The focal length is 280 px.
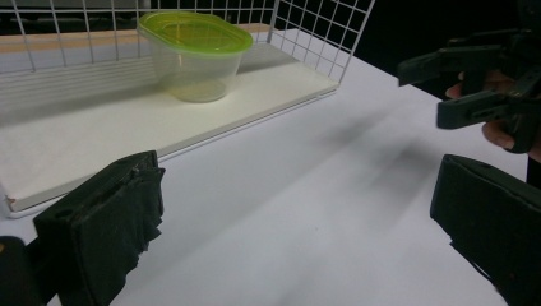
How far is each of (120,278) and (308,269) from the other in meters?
0.145

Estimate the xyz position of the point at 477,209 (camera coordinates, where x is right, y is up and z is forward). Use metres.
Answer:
(0.056, -0.015, 0.075)

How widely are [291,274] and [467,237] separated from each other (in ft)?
0.417

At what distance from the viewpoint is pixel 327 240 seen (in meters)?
0.212

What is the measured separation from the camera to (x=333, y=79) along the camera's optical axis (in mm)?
423

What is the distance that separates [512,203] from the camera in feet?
0.216

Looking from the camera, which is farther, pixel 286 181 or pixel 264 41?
pixel 264 41

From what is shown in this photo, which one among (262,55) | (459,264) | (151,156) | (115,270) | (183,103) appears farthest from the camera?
(262,55)

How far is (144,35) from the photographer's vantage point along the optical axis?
256 mm

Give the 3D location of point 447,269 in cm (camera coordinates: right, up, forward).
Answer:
(13.9, -9.2, 21.7)

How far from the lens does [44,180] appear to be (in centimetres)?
17.7

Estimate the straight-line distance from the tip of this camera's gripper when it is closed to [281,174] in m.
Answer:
0.143

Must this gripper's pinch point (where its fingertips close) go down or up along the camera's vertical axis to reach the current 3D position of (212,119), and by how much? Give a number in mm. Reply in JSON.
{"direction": "up", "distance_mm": 41}

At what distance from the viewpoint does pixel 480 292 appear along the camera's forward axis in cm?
20.8

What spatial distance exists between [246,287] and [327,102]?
0.288m

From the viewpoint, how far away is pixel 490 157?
38.5 cm

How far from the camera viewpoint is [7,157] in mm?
183

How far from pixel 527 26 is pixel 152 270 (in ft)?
1.150

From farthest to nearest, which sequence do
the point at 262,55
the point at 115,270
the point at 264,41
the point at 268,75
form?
the point at 264,41 > the point at 262,55 > the point at 268,75 > the point at 115,270

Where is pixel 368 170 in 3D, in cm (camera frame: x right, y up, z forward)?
(10.3, -1.8, 29.3)

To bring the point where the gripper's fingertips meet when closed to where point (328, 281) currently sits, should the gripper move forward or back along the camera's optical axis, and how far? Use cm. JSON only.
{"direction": "forward", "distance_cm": 7.3}

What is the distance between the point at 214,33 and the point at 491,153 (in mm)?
412

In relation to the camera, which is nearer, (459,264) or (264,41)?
(459,264)

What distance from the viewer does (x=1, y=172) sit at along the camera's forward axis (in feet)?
0.569

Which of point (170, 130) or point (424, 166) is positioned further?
point (424, 166)

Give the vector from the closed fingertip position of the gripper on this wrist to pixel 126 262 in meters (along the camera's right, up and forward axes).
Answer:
(-0.046, -0.020, -0.044)
